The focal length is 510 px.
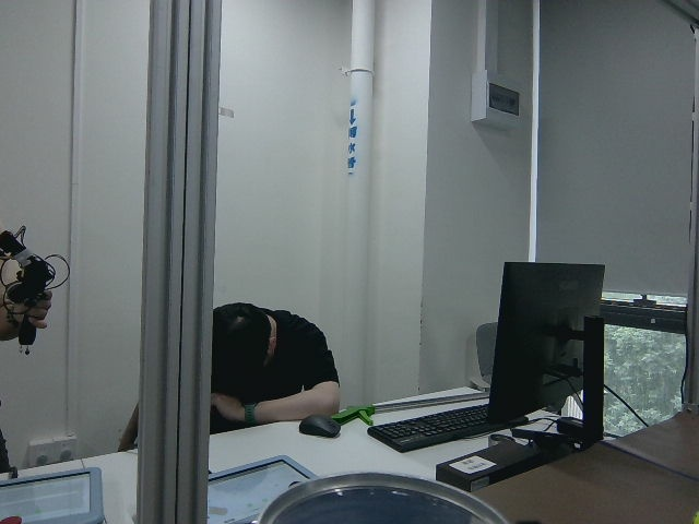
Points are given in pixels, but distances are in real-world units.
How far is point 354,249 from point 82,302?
125.9 cm

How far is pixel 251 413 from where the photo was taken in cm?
132.1

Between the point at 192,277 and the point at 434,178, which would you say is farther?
the point at 434,178

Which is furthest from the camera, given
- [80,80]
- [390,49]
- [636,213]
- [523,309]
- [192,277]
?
[390,49]

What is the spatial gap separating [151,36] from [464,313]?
7.284 feet

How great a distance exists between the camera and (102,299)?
216.9cm

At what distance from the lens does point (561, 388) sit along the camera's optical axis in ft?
3.761

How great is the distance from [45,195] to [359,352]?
1.592 metres

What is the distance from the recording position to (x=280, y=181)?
2585mm

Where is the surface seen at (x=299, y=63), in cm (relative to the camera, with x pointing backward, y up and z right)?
(-262.5, 103.7, -25.7)

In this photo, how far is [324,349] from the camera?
4.936 feet

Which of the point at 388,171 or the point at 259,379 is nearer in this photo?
the point at 259,379

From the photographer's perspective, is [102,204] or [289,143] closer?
[102,204]

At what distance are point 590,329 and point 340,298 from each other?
5.528 ft

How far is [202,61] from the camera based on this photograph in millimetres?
482

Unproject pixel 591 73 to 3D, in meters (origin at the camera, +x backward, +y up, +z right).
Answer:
(-2.561, 0.965, 1.224)

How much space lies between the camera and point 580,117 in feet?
8.528

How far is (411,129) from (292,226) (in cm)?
77.1

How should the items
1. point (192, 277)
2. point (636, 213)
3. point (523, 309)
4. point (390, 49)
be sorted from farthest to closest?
point (390, 49)
point (636, 213)
point (523, 309)
point (192, 277)

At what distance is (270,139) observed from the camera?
100.40 inches

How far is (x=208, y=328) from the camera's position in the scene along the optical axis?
50.1 cm

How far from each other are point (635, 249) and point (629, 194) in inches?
10.32

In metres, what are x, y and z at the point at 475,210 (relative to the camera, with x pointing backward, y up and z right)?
(-2.539, 0.270, 0.632)
